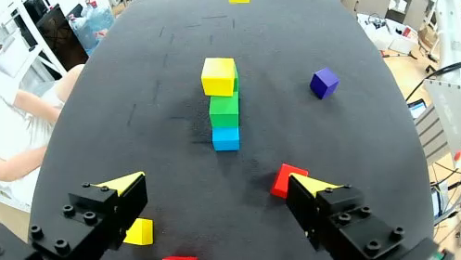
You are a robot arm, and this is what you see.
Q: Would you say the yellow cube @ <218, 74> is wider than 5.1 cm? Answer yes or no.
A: no
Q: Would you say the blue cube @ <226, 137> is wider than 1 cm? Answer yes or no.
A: yes
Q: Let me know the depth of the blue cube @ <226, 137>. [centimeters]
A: 21.7
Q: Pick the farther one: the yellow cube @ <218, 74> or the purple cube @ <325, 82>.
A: purple cube
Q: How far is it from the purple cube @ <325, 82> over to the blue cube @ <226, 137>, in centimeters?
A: 16.2
